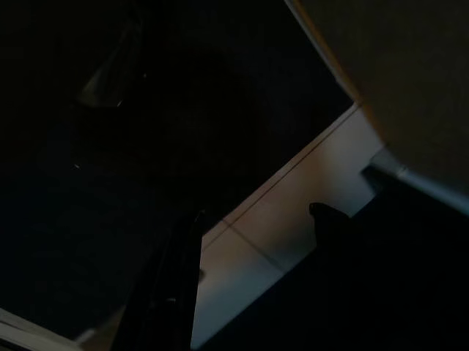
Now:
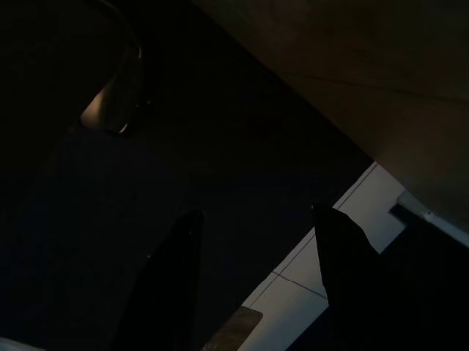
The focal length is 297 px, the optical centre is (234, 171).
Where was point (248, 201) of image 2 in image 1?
[207, 122]
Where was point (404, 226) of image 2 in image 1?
[374, 194]
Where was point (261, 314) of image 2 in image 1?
[204, 273]
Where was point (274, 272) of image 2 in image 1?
[225, 221]
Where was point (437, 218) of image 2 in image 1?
[412, 174]
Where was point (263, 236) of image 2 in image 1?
[217, 171]
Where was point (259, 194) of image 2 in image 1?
[220, 117]
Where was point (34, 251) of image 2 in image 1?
out of view
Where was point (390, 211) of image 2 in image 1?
[361, 172]
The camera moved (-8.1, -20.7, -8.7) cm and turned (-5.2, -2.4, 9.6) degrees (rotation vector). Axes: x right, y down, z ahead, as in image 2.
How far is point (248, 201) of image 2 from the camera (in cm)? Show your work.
Same point in image 1: (207, 122)
Lens distortion: small
With the camera's turn undone = (207, 122) rotated by (5.2, 2.4, -9.6) degrees = (209, 98)
Parallax in y = 98 - 201 = -103 px
Pixels from centre = 98 - 171 = -73 px
Depth = (focal length * move down - pixels from centre * move ahead) / parallax = (297 * (-20.7) - (-73) * (-8.7)) / (-103) = (-6147.9 - 635.1) / (-103) = -6783 / (-103) = 65.9 cm
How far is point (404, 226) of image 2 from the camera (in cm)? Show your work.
Same point in image 1: (374, 194)
Lens distortion: small
With the camera's turn undone = (374, 194) rotated by (5.2, 2.4, -9.6) degrees = (389, 142)
Parallax in y = 142 - 226 = -84 px
Pixels from centre = 142 - 171 = -29 px
Depth = (focal length * move down - pixels from centre * move ahead) / parallax = (297 * (-20.7) - (-29) * (-8.7)) / (-84) = (-6147.9 - 252.3) / (-84) = -6400.2 / (-84) = 76.2 cm
